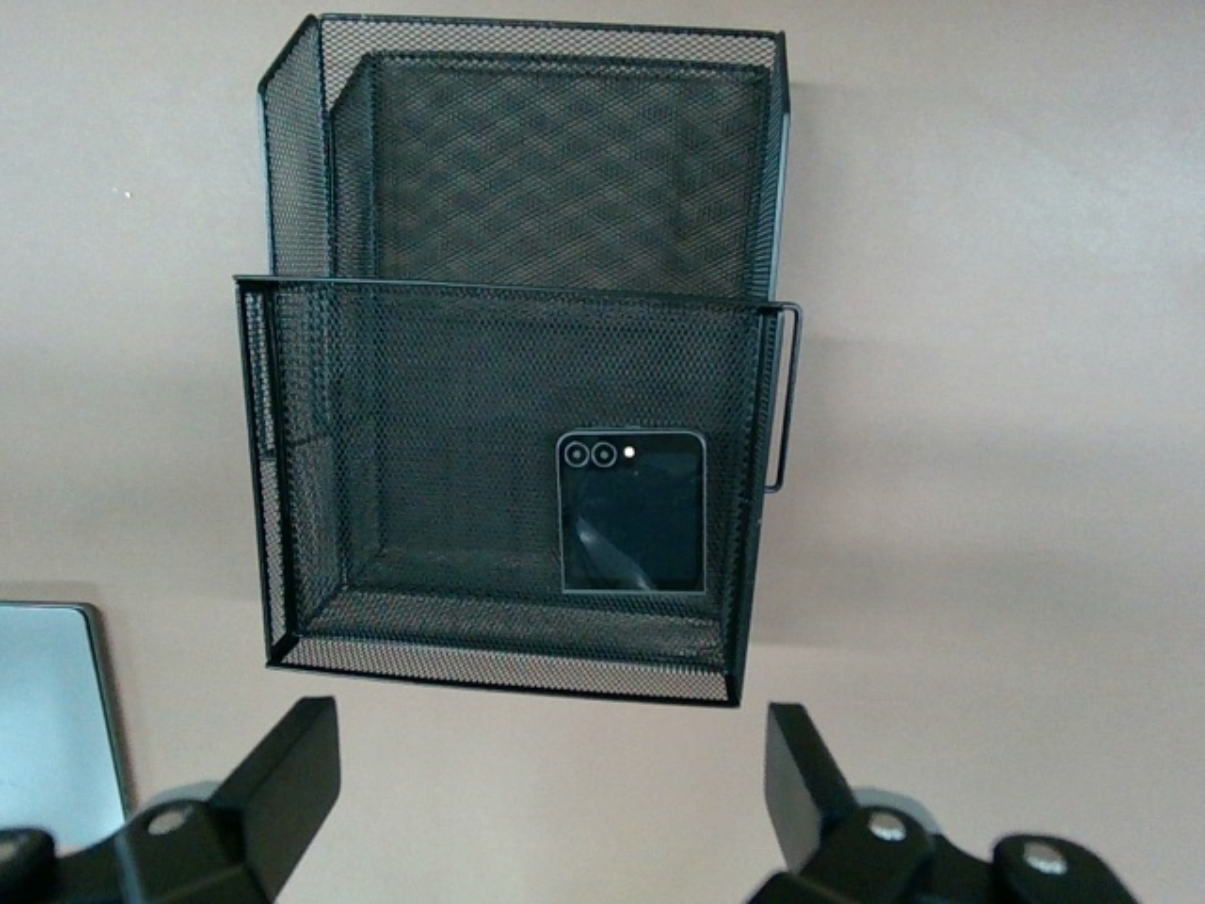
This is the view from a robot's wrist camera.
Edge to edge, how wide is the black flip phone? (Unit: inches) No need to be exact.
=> 3
